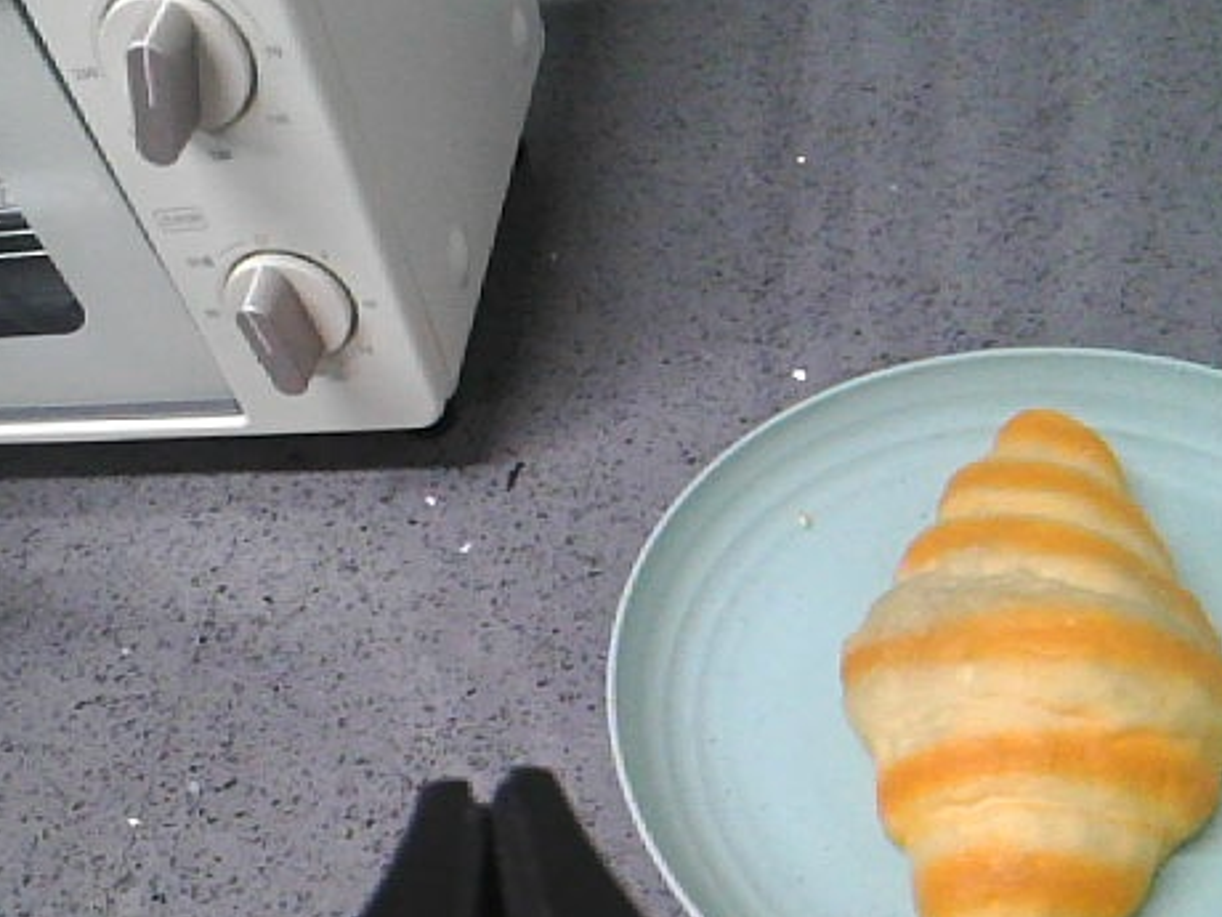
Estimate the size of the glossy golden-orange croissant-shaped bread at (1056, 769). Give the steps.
Physical size ≈ 9.2 cm
Edges: (922, 535), (1137, 908)
Size in pixels = √((1137 - 922)² + (908 - 535)²) = 431 px
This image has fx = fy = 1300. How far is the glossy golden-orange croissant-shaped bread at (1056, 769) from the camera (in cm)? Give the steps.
Distance from the camera = focal length · physical size / size in pixels = 1300 · 9.2 / 431 = 27.7 cm
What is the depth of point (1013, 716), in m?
0.27
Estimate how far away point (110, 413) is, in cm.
41.1
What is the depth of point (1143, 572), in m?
0.28
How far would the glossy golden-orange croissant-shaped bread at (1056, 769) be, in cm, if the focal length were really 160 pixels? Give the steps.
Distance from the camera = focal length · physical size / size in pixels = 160 · 9.2 / 431 = 3.4 cm
